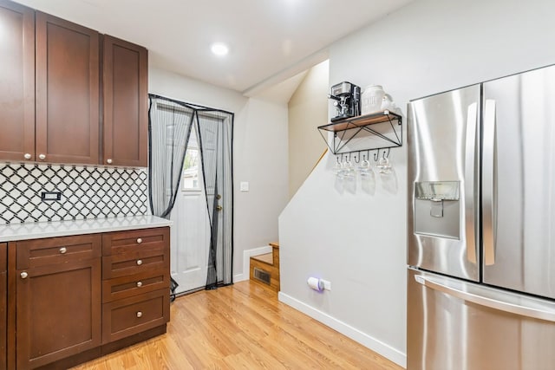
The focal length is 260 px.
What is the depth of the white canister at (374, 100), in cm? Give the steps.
Edges: (372, 85), (372, 113)
Real span ≈ 20.5 cm
Span in pixels = 113 − 85 = 28 px
Distance from the camera = focal length × real span ÷ span in pixels = 260 × 20.5 ÷ 28 = 190.4 cm
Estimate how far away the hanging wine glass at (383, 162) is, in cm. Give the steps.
Edges: (382, 151), (386, 174)
Real span ≈ 17.3 cm
Span in pixels = √((386 − 382)² + (174 − 151)²) = 23 px
Distance from the camera = focal length × real span ÷ span in pixels = 260 × 17.3 ÷ 23 = 195.6 cm
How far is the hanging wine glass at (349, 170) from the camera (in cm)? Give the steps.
Edges: (350, 160), (350, 177)
Real span ≈ 14.1 cm
Span in pixels = 177 − 160 = 17 px
Distance from the camera = focal length × real span ÷ span in pixels = 260 × 14.1 ÷ 17 = 215.6 cm
